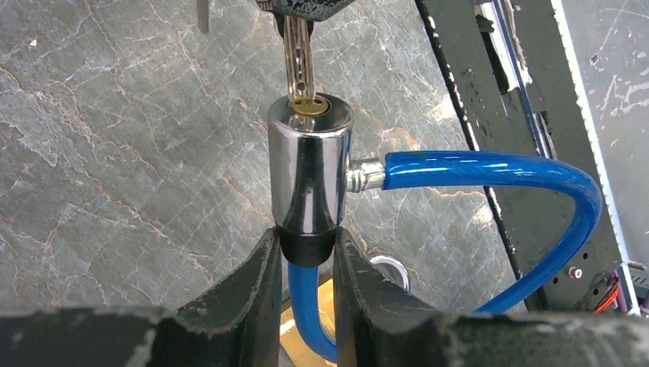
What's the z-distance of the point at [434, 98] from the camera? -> 0.282 m.
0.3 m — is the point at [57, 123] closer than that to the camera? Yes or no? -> Yes.
